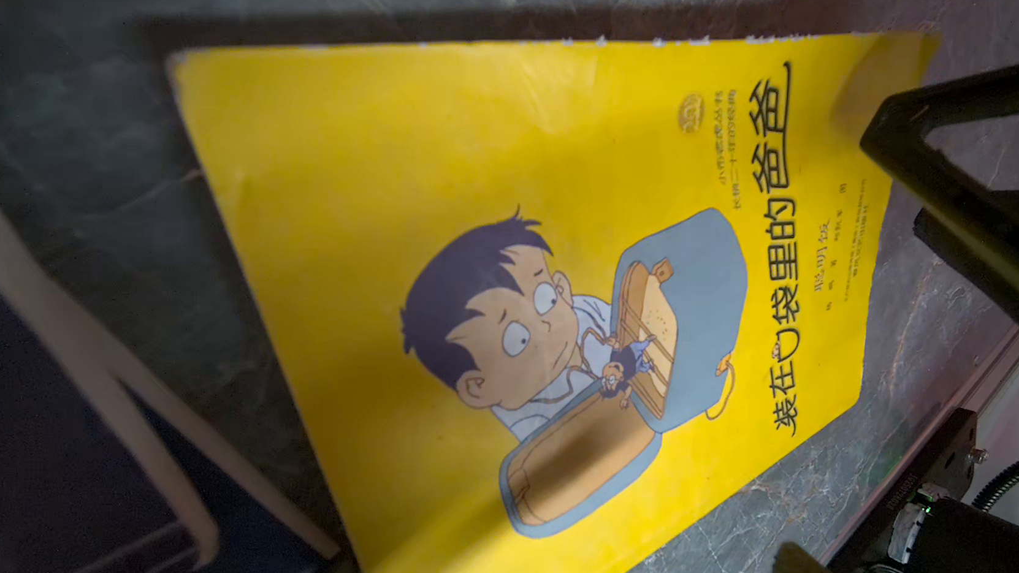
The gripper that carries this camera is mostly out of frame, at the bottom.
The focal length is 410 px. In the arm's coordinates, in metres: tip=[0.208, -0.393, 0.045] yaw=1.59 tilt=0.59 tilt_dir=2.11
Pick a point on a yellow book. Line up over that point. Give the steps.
Yellow book: pixel (555, 241)
Where the gripper would land: (521, 515)
Gap right in the image ~ 0.007 m
Gap up in the image ~ 0.070 m
Image right, in the arm's axes = (cos(yaw), sin(yaw)) = (cos(1.59), sin(1.59)) = (-0.019, 1.000)
Image up, in the arm's axes = (-sin(yaw), cos(yaw)) = (-1.000, -0.019)
Move = gap right * image right + gap up * image up = 0.007 * (-0.019, 1.000) + 0.070 * (-1.000, -0.019) = (-0.070, 0.006) m
New position = tip + move = (0.208, -0.393) + (-0.070, 0.006) = (0.138, -0.387) m
Distance to move = sqrt((-0.070)**2 + 0.006**2) = 0.070 m
Lined up before moving (within 0.02 m)? 0.070 >= 0.02, so no
